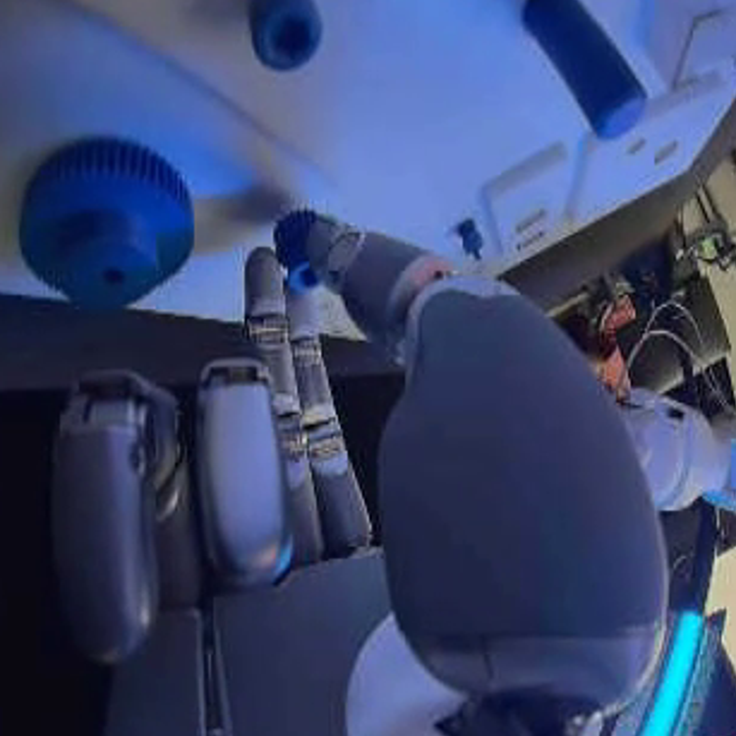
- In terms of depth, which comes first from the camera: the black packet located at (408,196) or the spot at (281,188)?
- I don't see a black packet.
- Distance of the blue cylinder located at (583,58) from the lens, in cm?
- 5.4 cm.
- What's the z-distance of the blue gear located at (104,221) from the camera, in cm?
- 7.6 cm.
